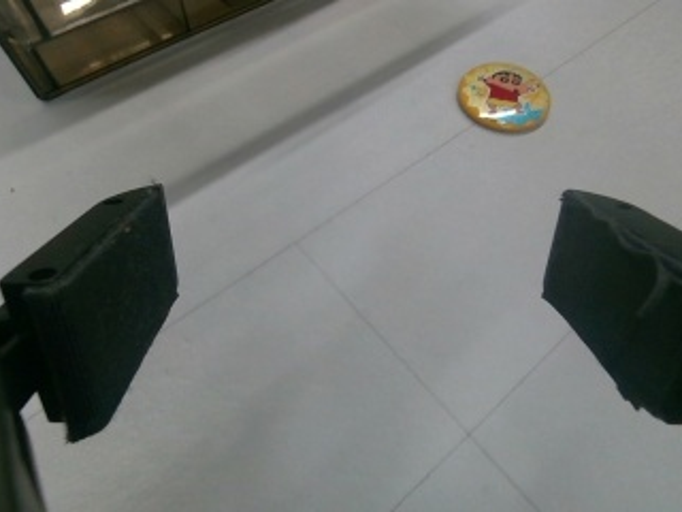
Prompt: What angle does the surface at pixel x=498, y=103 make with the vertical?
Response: Roughly 85°

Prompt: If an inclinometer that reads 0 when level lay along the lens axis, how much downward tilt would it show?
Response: Roughly 60°

